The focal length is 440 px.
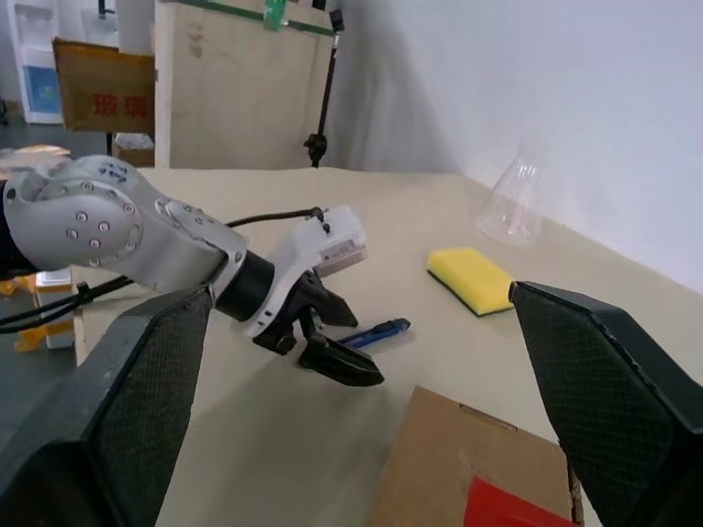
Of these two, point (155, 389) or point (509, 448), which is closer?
point (155, 389)

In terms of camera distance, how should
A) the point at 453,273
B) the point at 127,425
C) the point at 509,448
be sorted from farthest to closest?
the point at 453,273 > the point at 509,448 > the point at 127,425

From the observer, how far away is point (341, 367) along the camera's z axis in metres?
0.317

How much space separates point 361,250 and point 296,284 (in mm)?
52

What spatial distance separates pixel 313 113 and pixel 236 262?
3.141 ft

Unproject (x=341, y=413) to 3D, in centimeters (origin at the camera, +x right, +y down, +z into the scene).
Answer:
(-0.1, 10.9, 31.0)

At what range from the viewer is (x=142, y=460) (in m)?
0.065

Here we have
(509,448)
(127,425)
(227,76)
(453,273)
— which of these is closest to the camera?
(127,425)

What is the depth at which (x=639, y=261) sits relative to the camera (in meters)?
0.702

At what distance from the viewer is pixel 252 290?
29.3 cm

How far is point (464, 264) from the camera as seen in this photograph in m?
0.510

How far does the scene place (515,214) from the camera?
2.225 ft

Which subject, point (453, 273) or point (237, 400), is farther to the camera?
point (453, 273)

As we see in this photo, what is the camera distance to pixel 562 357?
0.264 feet

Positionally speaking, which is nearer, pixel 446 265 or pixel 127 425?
pixel 127 425

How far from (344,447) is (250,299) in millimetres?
117

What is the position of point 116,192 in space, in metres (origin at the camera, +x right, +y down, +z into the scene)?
(-0.124, -0.038, 0.237)

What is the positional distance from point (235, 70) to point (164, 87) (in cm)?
17.1

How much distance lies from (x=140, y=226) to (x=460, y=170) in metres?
0.851

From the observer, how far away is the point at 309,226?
0.312 metres

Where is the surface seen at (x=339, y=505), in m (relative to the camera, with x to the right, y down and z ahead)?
(-0.001, 0.144, 0.252)

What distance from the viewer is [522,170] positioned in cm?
65.9

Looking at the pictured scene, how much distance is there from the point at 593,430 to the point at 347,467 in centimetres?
23.0
